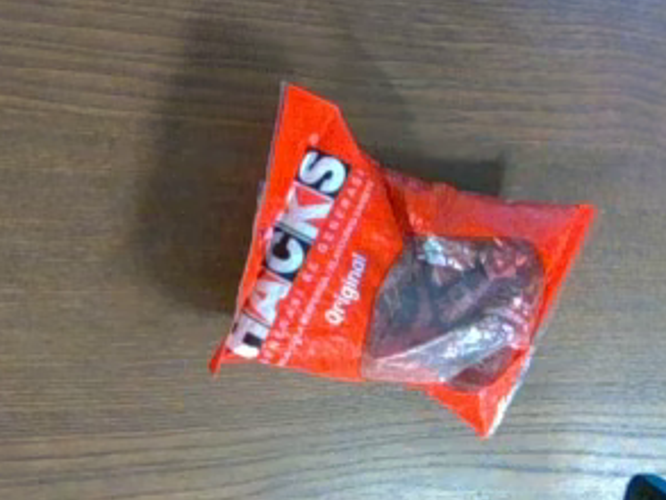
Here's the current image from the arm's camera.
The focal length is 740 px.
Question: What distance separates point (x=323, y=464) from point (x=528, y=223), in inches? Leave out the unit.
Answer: 5.7

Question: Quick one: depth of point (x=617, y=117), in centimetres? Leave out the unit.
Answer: 36.9

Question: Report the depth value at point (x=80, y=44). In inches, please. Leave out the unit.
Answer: 11.7

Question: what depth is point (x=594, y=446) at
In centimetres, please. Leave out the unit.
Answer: 38.6

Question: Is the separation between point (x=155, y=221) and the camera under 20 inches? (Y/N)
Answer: Y.

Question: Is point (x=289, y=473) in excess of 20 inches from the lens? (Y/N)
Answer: N.

